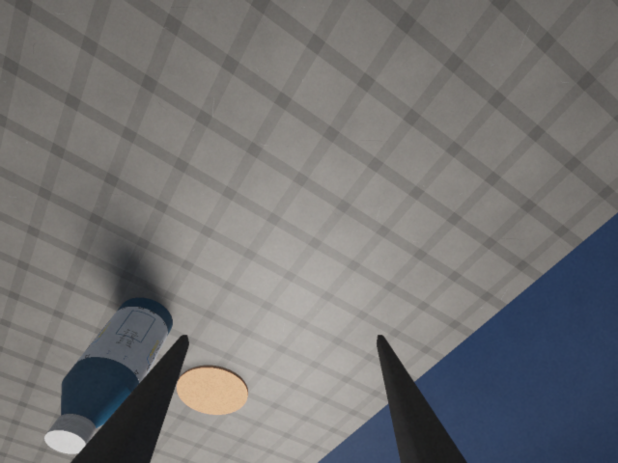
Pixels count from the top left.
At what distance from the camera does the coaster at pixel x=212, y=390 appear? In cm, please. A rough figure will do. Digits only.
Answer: 42
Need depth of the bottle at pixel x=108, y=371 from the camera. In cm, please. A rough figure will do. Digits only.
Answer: 28
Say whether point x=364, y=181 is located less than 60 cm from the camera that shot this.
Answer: yes
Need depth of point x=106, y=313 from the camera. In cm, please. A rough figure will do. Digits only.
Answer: 37
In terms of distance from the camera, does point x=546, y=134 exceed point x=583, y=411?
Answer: no
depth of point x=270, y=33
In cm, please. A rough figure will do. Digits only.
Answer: 24
